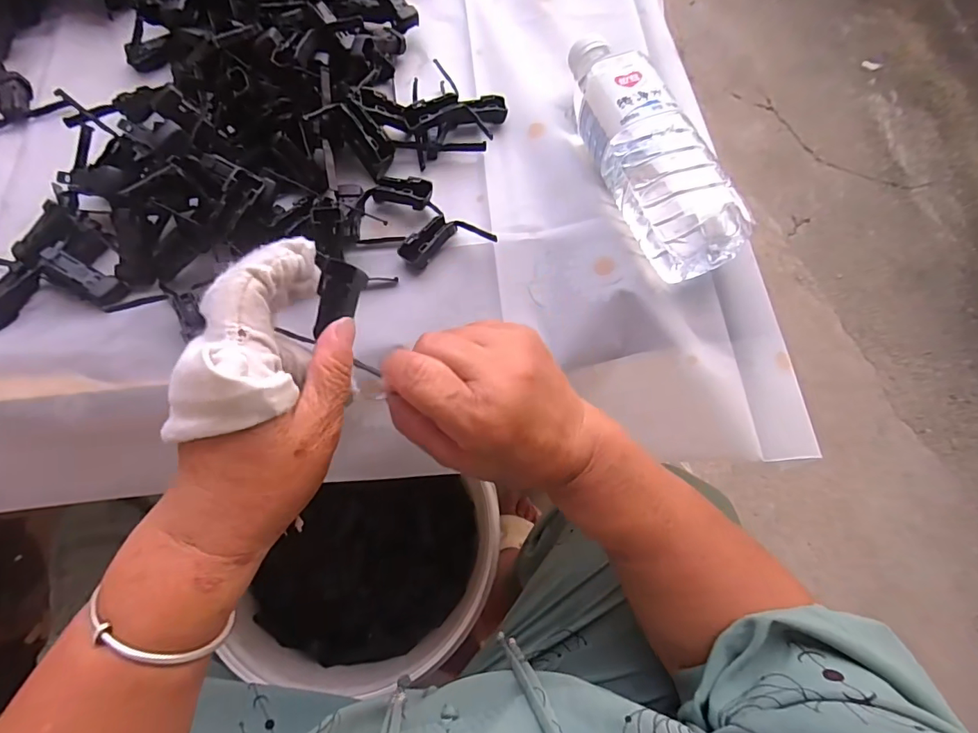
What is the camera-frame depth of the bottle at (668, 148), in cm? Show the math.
Edges: (583, 39), (717, 268)
Physical size parallel to the image plane: about 19.4 cm
Size in pixels = sqrt((717 - 583)^2 + (268 - 39)^2) = 265 px
Focal length: about 470 px
Distance = focal length * physical size / size in pixels = 470 * 19.4 / 265 = 34.4 cm
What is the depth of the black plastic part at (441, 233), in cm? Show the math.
Edges: (406, 266), (492, 233)
Physical size parallel to the image plane: about 6.7 cm
Size in pixels = sqrt((492 - 406)^2 + (266 - 233)^2) = 92 px
Distance = focal length * physical size / size in pixels = 470 * 6.7 / 92 = 34.2 cm
